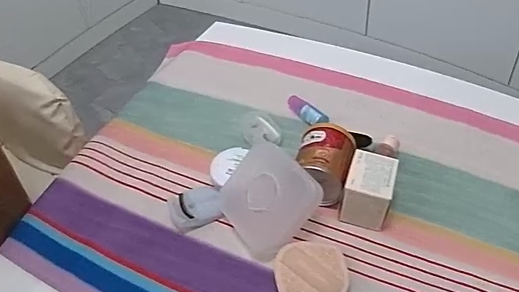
After a 180-degree roll of the camera about its lens axis, is the small pinkish bottle @ (388,145) pictured to the left or right of the frosted square plastic lid @ (268,200)? Format: JSON
Answer: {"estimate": "left"}
If detections are sorted by top-left-origin y in descending order, which comes first, the frosted square plastic lid @ (268,200) or the small pinkish bottle @ (388,145)? Format: JSON
Answer: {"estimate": "the frosted square plastic lid"}
If a gradient fades the image to black at its bottom edge, which of the purple-capped tube @ (308,109) or the tan powder puff @ (312,276) would be dimmed more? Format: JSON
Answer: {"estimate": "the tan powder puff"}
Which direction, left or right in the image, do you nudge the small pinkish bottle @ (388,145) to move it farther from the frosted square plastic lid @ (268,200)? Format: JSON
Answer: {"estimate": "right"}
